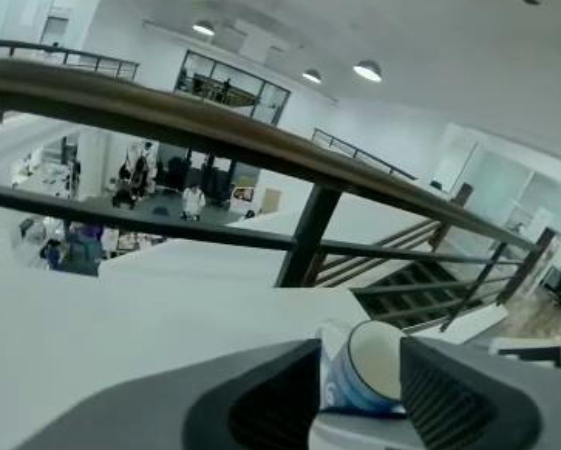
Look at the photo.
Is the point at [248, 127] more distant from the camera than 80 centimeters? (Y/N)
N.
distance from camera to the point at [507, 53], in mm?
1941 millimeters.
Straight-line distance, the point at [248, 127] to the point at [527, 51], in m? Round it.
4.35 meters.
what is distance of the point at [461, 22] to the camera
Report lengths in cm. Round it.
216 centimeters.
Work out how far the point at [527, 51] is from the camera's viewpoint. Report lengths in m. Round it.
1.64 meters.
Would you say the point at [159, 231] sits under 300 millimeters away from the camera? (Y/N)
N.
